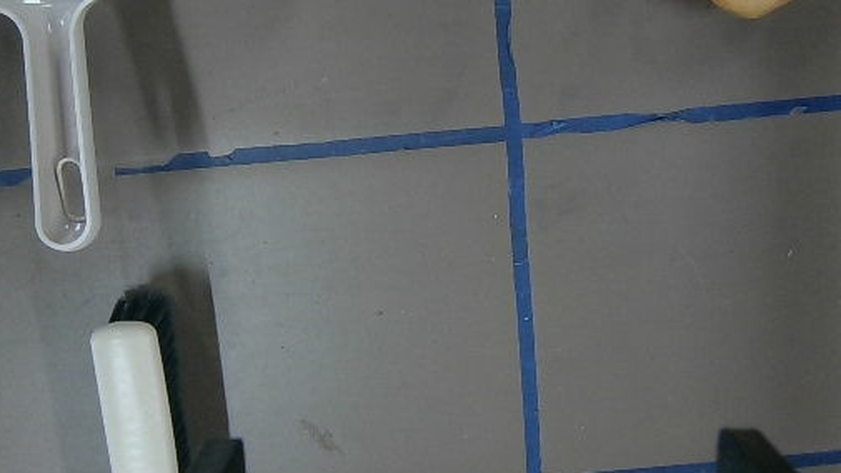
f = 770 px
Can u tell how long the dustpan handle seen at 54,40 is
(in millimeters) Reply in plain English.
Answer: The actual length of the dustpan handle seen at 54,40 is close to 133 mm.
